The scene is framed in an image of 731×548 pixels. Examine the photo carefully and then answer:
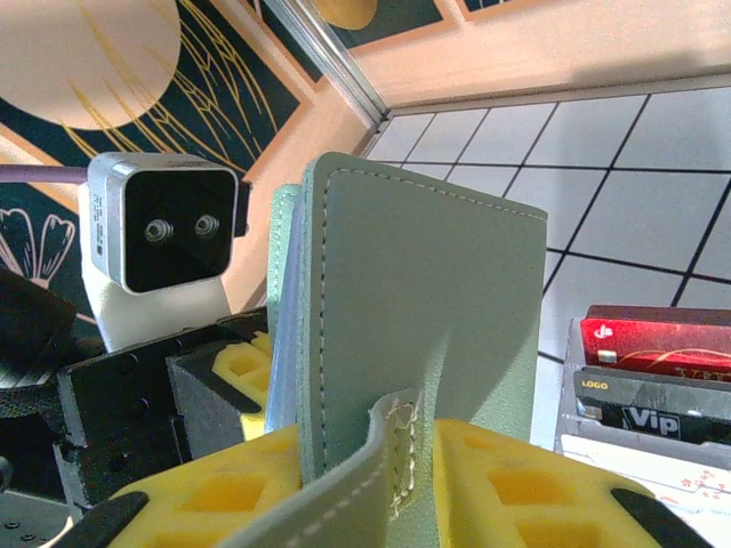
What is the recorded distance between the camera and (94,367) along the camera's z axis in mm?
136

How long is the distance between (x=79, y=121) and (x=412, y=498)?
0.67 m

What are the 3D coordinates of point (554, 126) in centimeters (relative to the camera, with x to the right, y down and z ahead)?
(21.8, -17.6, 51.6)

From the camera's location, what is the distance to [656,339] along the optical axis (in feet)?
0.88

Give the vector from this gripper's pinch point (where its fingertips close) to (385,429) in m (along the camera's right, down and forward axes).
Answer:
(0.002, -0.008, -0.014)

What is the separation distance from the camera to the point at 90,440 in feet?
0.44

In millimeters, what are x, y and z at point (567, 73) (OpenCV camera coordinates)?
(243, -247, 539)

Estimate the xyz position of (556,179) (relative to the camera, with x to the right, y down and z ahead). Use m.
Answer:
(0.201, -0.104, 0.471)

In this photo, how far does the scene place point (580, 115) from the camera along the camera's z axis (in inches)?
19.66

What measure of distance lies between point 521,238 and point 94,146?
64.3 centimetres

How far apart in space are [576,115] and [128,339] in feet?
1.68

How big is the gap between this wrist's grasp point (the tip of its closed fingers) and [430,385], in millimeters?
17

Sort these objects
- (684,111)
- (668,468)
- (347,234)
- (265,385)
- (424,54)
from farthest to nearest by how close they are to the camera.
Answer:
(424,54), (684,111), (668,468), (265,385), (347,234)

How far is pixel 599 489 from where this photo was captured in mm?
62

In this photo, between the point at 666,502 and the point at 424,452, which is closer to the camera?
the point at 424,452

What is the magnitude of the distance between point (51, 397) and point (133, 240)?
9.6cm

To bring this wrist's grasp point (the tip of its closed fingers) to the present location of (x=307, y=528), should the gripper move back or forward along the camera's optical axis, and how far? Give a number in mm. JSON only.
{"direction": "back", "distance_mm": 37}

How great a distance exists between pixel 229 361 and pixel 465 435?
86mm

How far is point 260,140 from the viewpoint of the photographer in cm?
72.9

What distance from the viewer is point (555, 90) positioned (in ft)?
1.83

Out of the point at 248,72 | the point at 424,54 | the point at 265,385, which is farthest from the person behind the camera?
the point at 248,72

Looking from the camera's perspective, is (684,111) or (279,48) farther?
(279,48)

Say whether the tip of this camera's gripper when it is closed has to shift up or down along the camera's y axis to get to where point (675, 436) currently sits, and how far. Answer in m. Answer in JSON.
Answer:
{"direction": "down", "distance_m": 0.058}

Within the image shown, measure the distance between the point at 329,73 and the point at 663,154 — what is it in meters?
0.54

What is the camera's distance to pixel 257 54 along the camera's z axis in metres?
0.70

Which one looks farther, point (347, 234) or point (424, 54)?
point (424, 54)

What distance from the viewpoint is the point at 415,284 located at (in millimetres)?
91
